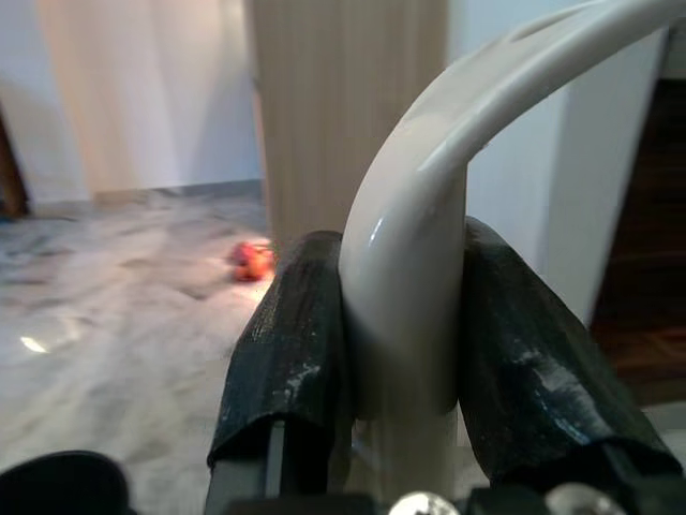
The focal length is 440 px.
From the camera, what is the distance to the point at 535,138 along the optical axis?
75.3 centimetres

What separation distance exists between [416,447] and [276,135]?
0.978m

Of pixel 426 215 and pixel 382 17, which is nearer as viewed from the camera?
pixel 426 215

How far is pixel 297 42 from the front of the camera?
916 mm

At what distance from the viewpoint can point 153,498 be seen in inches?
34.95

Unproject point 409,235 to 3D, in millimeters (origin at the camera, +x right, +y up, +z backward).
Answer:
(9, 2, -61)

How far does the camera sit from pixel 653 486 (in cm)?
6.8

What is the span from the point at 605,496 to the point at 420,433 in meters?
0.029

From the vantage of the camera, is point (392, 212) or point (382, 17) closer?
point (392, 212)

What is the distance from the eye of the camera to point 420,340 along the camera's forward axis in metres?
0.067

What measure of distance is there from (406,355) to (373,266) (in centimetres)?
1.6

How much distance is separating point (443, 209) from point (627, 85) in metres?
0.825

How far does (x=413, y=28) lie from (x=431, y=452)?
101.7 centimetres

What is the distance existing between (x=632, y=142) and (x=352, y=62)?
0.566 m

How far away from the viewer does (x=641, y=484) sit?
67mm

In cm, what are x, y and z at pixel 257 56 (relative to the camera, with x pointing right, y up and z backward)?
(-18.0, 40.6, -91.5)

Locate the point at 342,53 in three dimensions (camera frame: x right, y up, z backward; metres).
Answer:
(-0.002, 0.424, -0.940)

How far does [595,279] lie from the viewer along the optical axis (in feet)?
2.679

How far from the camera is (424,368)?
6.9 centimetres

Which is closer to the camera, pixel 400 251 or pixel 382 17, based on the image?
pixel 400 251

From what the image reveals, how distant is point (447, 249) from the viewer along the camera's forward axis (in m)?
0.063
